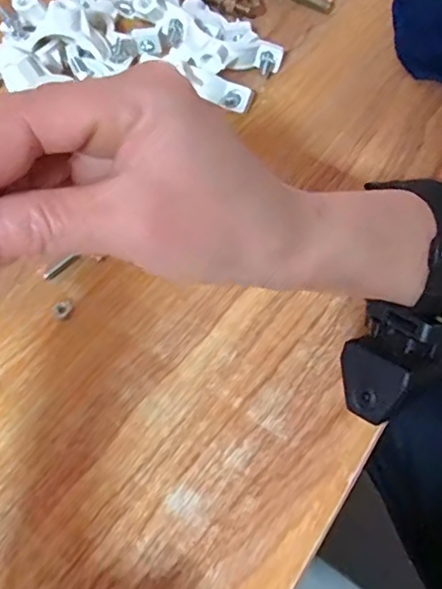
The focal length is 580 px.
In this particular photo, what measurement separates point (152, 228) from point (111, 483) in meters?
0.17

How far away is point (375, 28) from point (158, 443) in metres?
0.34

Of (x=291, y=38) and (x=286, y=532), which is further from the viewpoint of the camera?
(x=291, y=38)

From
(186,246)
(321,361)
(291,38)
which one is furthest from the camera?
(291,38)

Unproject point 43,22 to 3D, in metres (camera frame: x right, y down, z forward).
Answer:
(-0.126, -0.193, 0.400)

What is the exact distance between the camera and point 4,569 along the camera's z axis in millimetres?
283

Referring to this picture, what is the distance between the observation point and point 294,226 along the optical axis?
19.3 cm

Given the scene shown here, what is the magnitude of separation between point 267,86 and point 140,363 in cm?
21.4

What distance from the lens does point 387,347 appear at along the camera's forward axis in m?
0.25

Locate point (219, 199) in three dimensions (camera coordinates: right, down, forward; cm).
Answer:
(0.0, -2.9, 17.3)

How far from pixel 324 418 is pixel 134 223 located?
16.9 centimetres

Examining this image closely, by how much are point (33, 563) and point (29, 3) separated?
0.35 m

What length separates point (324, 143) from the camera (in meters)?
0.38

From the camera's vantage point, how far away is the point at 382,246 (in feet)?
0.71

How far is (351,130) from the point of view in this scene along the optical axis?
14.87 inches

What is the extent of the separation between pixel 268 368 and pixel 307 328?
0.03 metres

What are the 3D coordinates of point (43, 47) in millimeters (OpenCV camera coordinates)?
(-132, -185, 423)

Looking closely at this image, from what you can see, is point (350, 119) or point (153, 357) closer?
point (153, 357)

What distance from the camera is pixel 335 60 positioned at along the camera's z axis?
1.344ft

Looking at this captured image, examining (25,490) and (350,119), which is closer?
(25,490)

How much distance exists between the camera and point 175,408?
1.001 feet

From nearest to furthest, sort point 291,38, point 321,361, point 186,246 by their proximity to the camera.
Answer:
point 186,246
point 321,361
point 291,38

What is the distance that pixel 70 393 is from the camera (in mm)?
315
